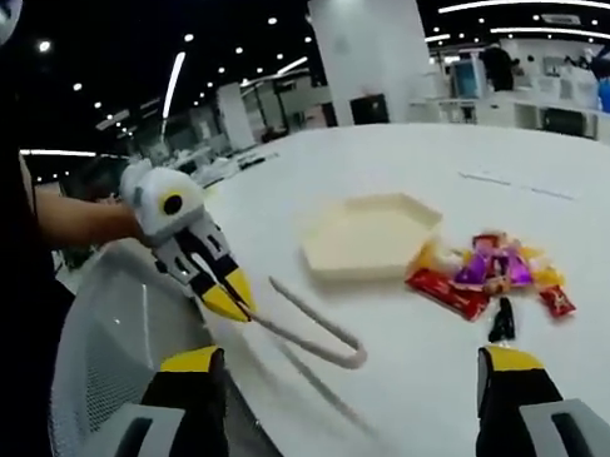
> What's the camera's distance to pixel x=268, y=362? Measure in centimetres.
43 cm.
> What's the camera's distance to pixel x=395, y=438? Measure in centimetres.
25 cm.
> What's the camera's distance to pixel x=377, y=63? Measure in centimetres.
244 cm.
> What's the camera's distance to pixel x=517, y=214? Measure in centimetres.
55 cm.
